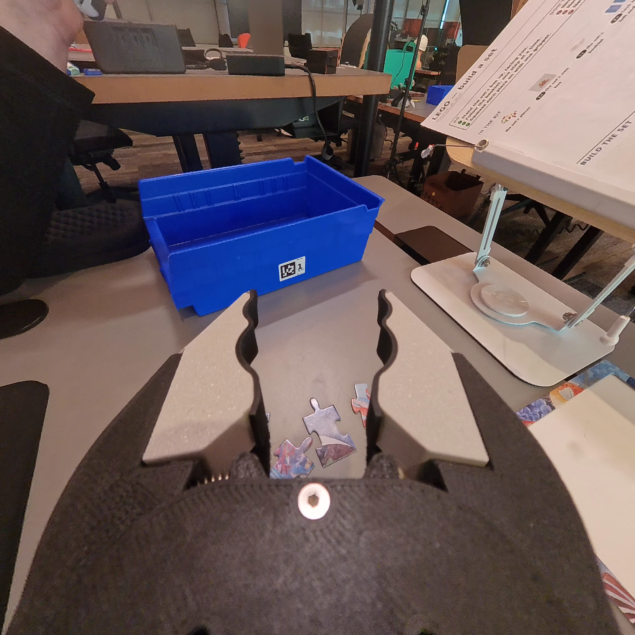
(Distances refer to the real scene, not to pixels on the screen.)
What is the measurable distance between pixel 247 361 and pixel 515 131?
14.58 inches

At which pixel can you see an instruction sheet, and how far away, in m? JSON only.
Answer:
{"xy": [549, 82], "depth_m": 0.278}

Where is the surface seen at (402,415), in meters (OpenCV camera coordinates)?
(0.022, 0.026, 0.070)

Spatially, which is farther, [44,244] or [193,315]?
[44,244]

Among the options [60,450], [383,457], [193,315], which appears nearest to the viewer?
[383,457]

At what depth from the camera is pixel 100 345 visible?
308mm

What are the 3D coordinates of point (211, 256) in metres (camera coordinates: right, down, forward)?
(-0.113, -0.065, 0.284)

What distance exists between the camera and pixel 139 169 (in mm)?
2667

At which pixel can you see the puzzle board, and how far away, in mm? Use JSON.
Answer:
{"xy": [591, 443], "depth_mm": 250}

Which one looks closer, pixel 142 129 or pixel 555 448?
pixel 555 448

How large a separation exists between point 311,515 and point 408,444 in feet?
0.096

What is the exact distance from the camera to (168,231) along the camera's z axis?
0.434 m

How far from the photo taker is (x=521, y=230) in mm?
2155

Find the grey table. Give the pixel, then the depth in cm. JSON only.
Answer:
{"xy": [103, 329], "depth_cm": 32.4}

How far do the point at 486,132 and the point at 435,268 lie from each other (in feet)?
0.591

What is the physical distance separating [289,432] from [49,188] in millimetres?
388

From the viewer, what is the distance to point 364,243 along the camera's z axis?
41.1 centimetres

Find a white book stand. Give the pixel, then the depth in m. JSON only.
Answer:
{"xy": [508, 319], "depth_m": 0.348}

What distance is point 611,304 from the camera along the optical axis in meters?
1.555

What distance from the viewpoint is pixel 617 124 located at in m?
0.232

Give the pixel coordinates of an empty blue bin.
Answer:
(254, 227)

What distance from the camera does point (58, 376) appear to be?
278 millimetres
